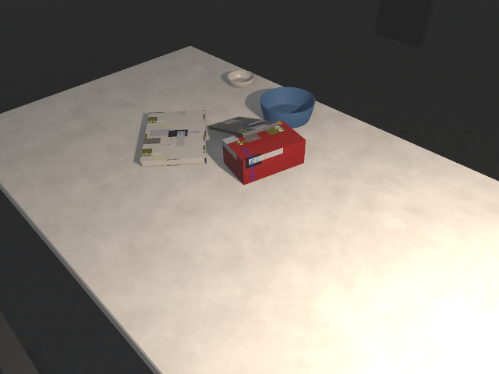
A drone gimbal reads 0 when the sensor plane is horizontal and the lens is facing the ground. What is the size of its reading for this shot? 51 degrees
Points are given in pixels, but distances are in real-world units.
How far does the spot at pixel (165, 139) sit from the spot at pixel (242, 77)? 334 mm
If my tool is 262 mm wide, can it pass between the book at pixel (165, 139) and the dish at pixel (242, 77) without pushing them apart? No
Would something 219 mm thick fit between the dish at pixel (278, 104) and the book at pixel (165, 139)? No
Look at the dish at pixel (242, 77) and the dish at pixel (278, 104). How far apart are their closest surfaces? 102 mm
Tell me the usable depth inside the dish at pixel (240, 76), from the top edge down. 18 mm
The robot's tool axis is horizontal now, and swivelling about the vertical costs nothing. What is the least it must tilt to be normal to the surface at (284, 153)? 0 degrees
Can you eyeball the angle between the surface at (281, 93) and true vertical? 10 degrees
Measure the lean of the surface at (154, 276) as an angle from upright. 90 degrees
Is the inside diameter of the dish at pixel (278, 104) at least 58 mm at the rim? Yes
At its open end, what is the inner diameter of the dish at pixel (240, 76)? 65 mm
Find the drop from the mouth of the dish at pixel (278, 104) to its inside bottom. 39 mm
